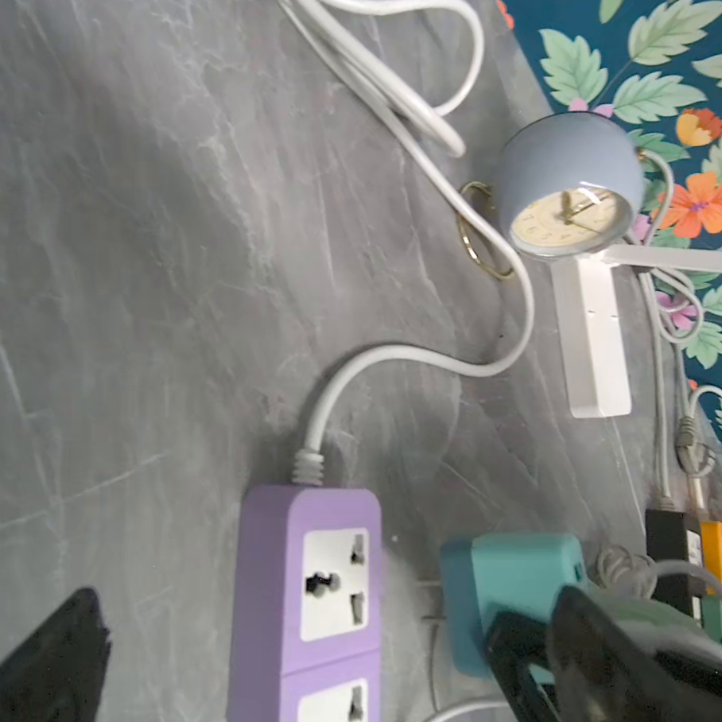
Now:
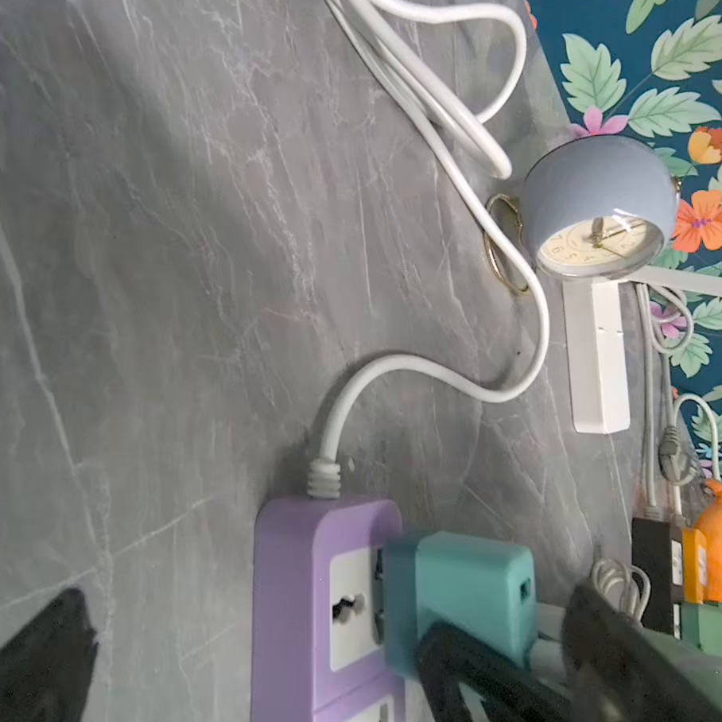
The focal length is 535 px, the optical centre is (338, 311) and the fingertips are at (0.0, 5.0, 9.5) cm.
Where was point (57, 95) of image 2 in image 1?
[9, 87]
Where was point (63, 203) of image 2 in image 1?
[15, 181]
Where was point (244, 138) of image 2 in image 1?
[196, 126]
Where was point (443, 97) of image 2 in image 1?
[393, 84]
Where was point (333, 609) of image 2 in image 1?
[306, 582]
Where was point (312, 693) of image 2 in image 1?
[282, 658]
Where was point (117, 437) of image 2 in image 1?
[69, 392]
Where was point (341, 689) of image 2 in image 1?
[313, 659]
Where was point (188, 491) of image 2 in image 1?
[141, 445]
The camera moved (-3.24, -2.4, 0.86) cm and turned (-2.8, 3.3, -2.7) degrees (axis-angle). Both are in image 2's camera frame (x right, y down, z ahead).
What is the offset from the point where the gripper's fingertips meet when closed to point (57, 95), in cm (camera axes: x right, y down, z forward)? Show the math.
Same point in image 1: (9, 87)
Lens distortion: small
Corrected for the turn = (9, 87) rotated by (2.8, -3.3, 2.7) degrees = (-31, 29)
Parallax in x = -31 - 57 = -88 px
Pixels from centre = -31 - 338 = -369 px
Depth = (focal length × move right - pixels from centre × move ahead) / parallax = (535 × (-3.24) - (-369) × 0.86) / (-88) = (-1733.4 - (-317.34)) / (-88) = -1416.06 / (-88) = 16.1 cm
Right of the camera ≈ -8.5 cm
Down from the camera ≈ -6.1 cm
From the fingertips = (right, down, depth) - fingertips = (-8.5, -6.1, 16.1) - (0.0, 5.0, 9.5) = (-8.5, -11.1, 6.6) cm
Would the fingertips close on that exact spot? no
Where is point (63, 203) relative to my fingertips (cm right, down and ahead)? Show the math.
Same point in image 1: (15, 181)
Lens distortion: small
Corrected for the turn = (15, 181) rotated by (2.8, -3.3, 2.7) degrees = (-26, 131)
Parallax in x = -26 - 63 = -89 px
Pixels from centre = -26 - 338 = -364 px
Depth = (focal length × move right - pixels from centre × move ahead) / parallax = (535 × (-3.24) - (-364) × 0.86) / (-89) = (-1733.4 - (-313.04)) / (-89) = -1420.36 / (-89) = 16.0 cm
Right of the camera ≈ -8.2 cm
Down from the camera ≈ -3.0 cm
From the fingertips = (right, down, depth) - fingertips = (-8.2, -3.0, 16.0) - (0.0, 5.0, 9.5) = (-8.2, -8.0, 6.5) cm
Would the fingertips close on that exact spot? no
